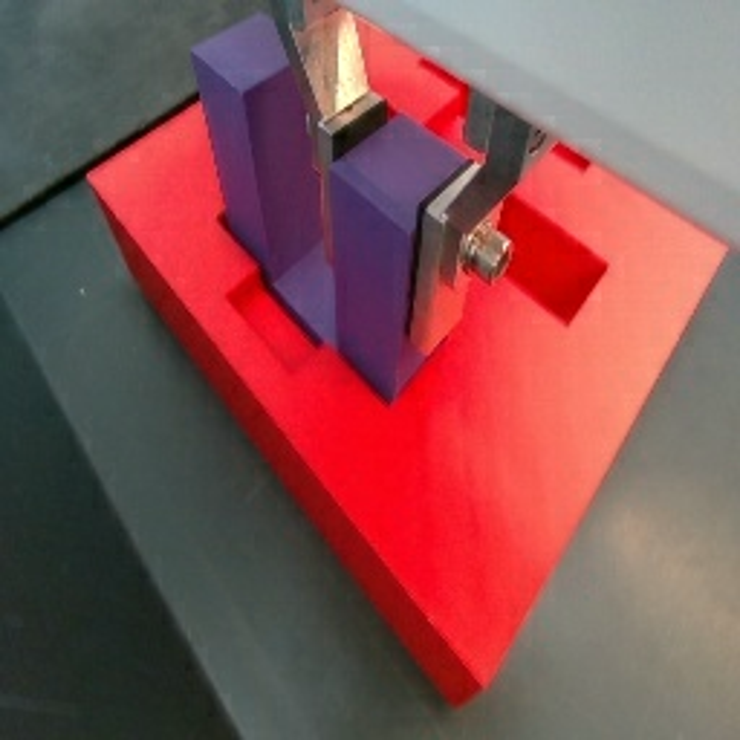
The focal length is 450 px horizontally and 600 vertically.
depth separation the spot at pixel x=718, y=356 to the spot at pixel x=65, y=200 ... 2.2 inches.
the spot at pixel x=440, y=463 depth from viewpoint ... 5.8 inches.
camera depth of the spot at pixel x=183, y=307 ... 7.1 inches.
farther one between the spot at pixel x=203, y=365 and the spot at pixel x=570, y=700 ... The spot at pixel x=203, y=365.
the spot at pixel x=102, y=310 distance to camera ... 9.6 inches.
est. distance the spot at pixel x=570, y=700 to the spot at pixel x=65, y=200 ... 13.4 inches.
